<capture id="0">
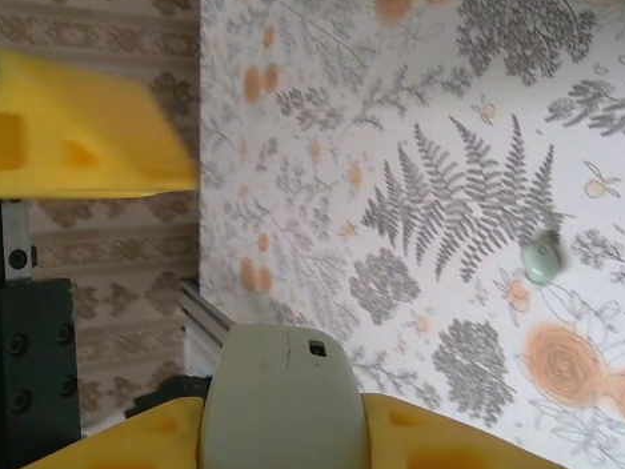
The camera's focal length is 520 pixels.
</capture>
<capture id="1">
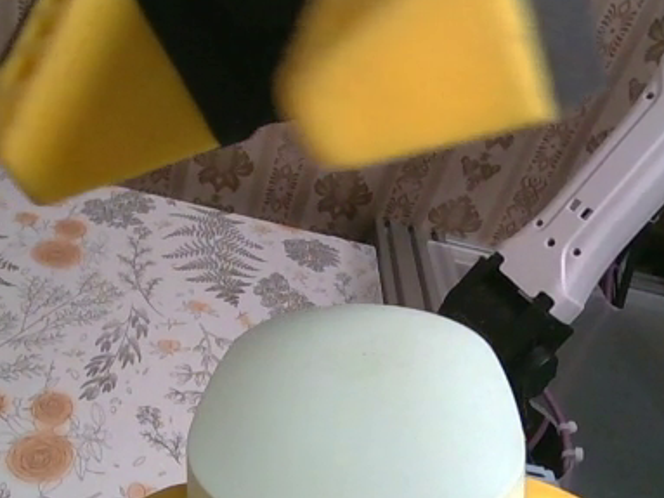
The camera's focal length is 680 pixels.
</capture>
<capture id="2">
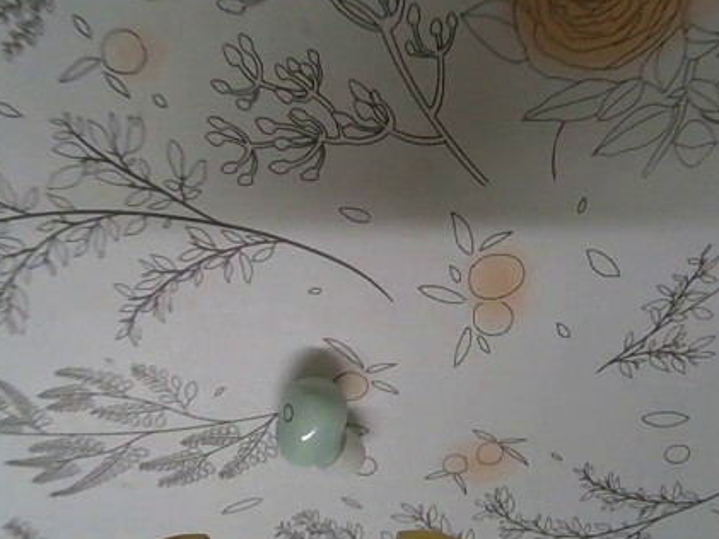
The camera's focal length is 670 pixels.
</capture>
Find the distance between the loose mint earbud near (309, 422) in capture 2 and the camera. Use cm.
14.7
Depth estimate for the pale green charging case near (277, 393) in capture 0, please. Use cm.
7.9
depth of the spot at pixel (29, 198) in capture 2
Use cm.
14.1
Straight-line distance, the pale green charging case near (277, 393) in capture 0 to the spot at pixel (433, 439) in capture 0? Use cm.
2.3
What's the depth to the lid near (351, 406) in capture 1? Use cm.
7.4
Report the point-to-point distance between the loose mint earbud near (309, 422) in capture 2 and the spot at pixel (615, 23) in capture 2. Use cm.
10.5
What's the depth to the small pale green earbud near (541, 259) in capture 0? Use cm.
26.7
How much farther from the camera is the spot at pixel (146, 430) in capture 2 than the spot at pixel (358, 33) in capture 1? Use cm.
6.8
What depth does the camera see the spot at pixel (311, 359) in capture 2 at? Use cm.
15.8
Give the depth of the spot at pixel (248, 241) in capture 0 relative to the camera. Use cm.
56.8
